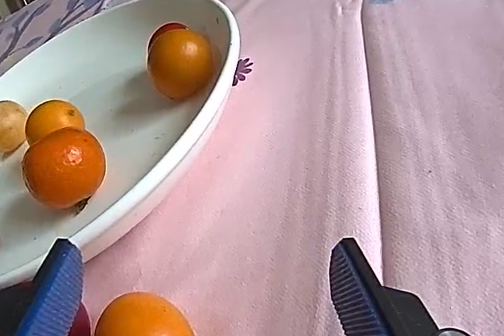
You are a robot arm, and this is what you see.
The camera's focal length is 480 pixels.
Prompt: The plate near x=150, y=137 remains still. In the picture, must the small orange near x=181, y=56 travel down or up to get to it?
A: up
B: down
Response: B: down

Prompt: To get the plate near x=150, y=137 to the horizontal middle of the wrist-camera image, which way does it need to be moved sideways?
A: left
B: right
Response: B: right

Prompt: Based on the image, is the small orange near x=181, y=56 more than 1.9cm across?
A: Yes
B: No
Response: A: Yes

